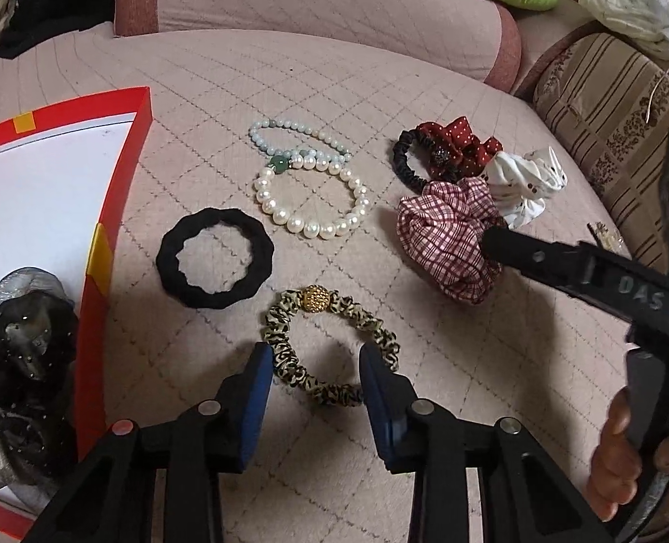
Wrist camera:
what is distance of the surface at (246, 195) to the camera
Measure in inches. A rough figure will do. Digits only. 6
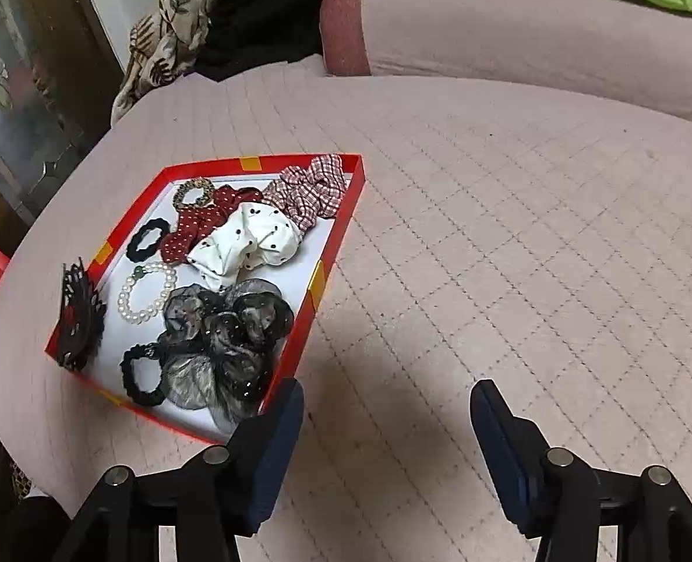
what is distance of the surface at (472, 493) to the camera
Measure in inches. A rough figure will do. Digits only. 6
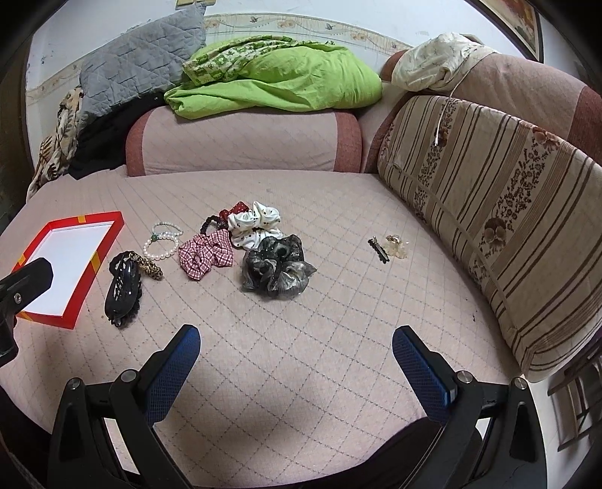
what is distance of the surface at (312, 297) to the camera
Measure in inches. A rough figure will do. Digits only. 12
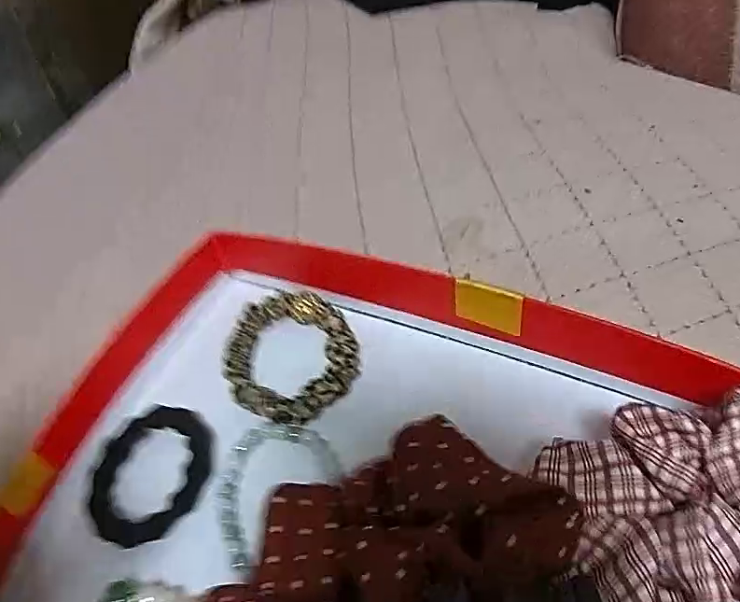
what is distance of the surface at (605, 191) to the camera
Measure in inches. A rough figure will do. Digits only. 10
